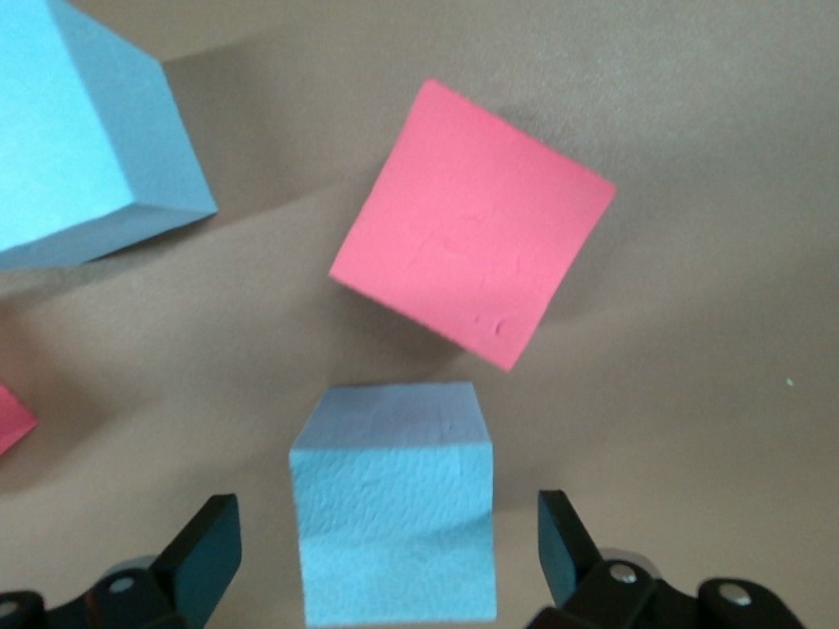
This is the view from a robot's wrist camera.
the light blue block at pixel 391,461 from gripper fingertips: 2.3 centimeters
